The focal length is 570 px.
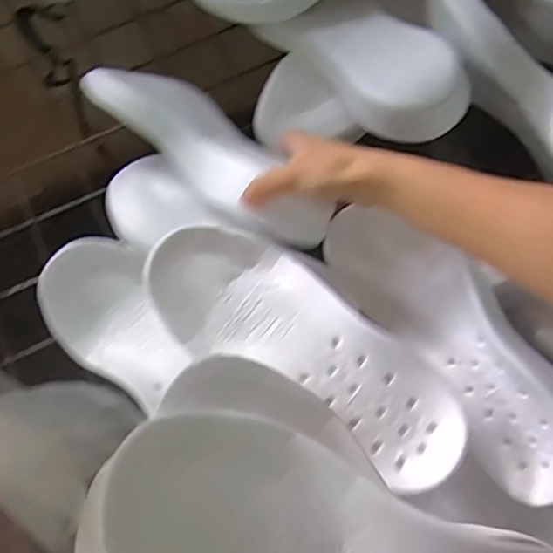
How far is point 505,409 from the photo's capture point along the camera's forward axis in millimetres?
458

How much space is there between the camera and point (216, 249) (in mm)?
498

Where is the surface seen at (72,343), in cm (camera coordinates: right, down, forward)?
(-19.2, 6.3, 53.7)

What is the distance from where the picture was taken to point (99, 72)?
56.0 cm

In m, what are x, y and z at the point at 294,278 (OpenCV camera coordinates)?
(0.015, 0.002, 0.489)

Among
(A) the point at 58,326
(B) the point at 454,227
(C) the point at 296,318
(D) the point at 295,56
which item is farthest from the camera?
(D) the point at 295,56

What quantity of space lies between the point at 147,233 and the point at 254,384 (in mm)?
272

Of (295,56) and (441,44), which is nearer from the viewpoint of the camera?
(441,44)

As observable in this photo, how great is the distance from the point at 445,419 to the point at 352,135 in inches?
11.15

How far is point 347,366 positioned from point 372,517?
0.601ft

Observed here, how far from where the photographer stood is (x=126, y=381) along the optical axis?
20.01 inches

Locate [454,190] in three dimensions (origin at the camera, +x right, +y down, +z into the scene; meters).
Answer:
(0.121, -0.059, 0.391)

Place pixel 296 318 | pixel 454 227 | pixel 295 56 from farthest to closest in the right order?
pixel 295 56 → pixel 296 318 → pixel 454 227

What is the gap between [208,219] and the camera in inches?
20.58

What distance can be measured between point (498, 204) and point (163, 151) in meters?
0.31

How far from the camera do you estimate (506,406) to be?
1.498ft

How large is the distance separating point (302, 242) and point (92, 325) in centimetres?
21.2

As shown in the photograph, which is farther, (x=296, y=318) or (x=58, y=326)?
(x=58, y=326)

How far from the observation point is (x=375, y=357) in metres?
0.46

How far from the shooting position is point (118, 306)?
0.54 meters

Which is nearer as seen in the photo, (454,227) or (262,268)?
(454,227)

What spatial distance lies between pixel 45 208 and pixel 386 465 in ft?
1.43

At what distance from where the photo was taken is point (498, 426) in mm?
469
